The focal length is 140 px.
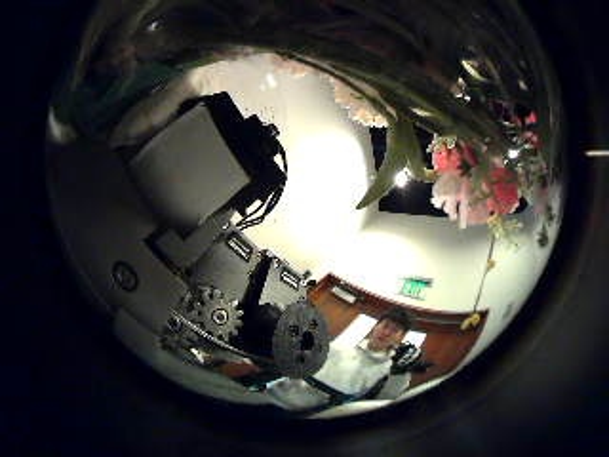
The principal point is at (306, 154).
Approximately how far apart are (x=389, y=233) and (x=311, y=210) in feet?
4.248

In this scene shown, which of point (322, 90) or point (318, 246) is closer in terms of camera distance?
point (318, 246)

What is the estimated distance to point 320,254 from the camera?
4.671 ft

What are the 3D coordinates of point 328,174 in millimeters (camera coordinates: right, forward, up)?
(243, 1606, -221)

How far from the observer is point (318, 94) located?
1672 mm

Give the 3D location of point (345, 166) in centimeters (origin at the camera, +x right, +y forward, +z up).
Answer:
(50.2, 183.2, -15.6)

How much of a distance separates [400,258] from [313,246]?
103.2cm

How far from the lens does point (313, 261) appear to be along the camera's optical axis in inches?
52.88

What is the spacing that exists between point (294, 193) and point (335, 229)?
0.789 metres

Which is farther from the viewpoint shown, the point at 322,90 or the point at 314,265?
the point at 322,90

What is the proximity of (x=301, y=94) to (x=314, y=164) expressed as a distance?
0.773 metres

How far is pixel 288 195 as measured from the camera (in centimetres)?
125.8

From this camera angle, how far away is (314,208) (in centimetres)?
143.0

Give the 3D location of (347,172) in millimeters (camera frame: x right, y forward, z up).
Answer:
(532, 1843, -232)

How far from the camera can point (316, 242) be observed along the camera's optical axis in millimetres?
1404

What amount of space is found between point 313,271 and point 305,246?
37.9 cm

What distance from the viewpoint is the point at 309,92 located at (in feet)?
5.165

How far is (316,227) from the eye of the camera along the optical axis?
1423 millimetres

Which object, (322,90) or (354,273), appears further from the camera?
(322,90)

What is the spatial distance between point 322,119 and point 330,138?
0.795ft

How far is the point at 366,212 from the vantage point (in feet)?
6.909
